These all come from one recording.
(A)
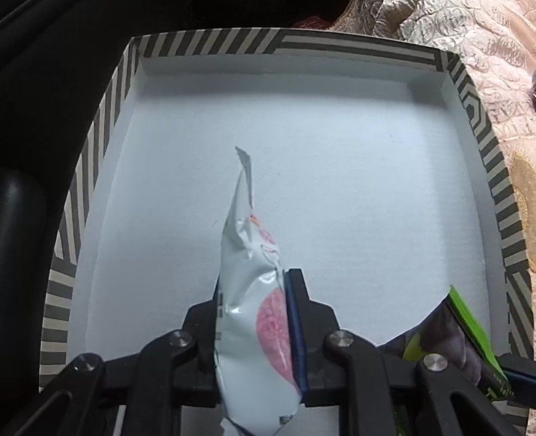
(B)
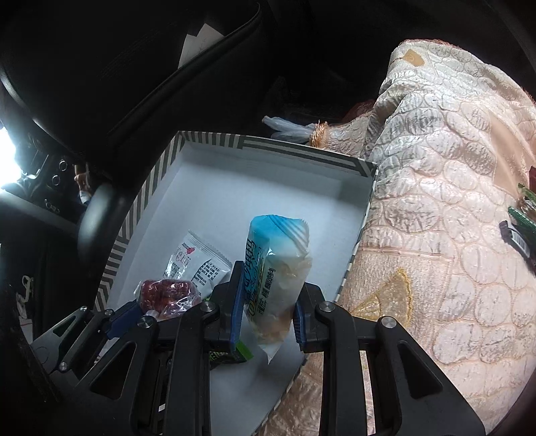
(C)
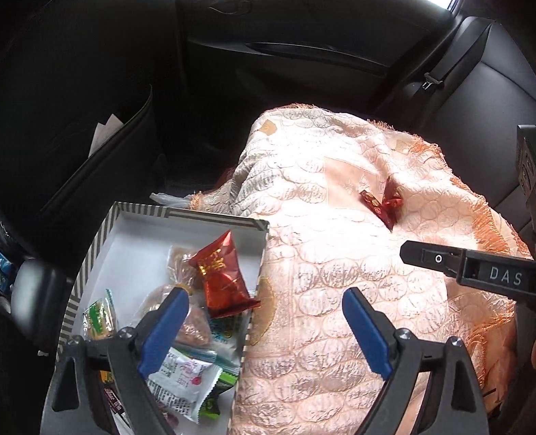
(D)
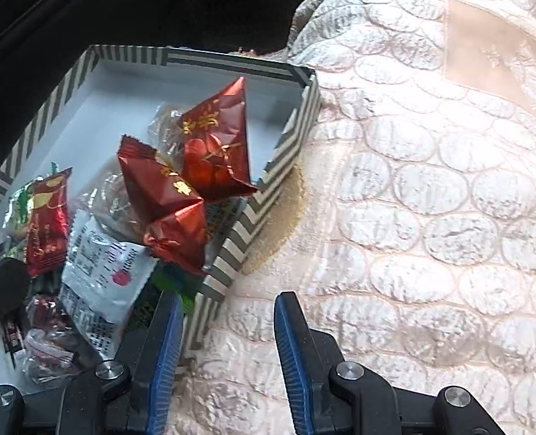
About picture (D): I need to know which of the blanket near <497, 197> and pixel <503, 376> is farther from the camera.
The blanket near <497, 197>.
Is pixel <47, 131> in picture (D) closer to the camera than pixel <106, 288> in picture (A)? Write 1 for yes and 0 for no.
0
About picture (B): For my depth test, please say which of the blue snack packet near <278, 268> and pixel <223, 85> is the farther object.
Pixel <223, 85>.
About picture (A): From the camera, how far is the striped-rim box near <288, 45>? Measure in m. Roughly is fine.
0.17 meters.
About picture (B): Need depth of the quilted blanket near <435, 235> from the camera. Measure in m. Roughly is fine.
0.11 meters.
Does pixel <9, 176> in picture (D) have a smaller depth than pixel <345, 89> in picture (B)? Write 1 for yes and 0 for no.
1
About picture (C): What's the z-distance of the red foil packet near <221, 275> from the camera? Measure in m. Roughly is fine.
0.17 meters.
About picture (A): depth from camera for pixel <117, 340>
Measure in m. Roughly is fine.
0.13 meters.
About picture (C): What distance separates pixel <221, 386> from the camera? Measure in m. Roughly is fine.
0.13 meters.
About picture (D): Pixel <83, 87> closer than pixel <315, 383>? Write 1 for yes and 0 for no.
0
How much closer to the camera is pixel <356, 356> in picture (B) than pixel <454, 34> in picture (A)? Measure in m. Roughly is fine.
0.15 meters.
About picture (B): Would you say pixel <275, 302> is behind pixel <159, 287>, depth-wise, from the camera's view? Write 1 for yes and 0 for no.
0
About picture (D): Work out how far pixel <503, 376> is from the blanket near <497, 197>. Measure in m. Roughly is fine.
0.10 meters.
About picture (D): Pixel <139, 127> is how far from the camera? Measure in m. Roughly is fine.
0.27 meters.
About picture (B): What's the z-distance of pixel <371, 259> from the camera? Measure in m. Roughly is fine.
0.13 meters.
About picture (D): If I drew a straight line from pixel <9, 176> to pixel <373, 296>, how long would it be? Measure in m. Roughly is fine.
0.30 meters.
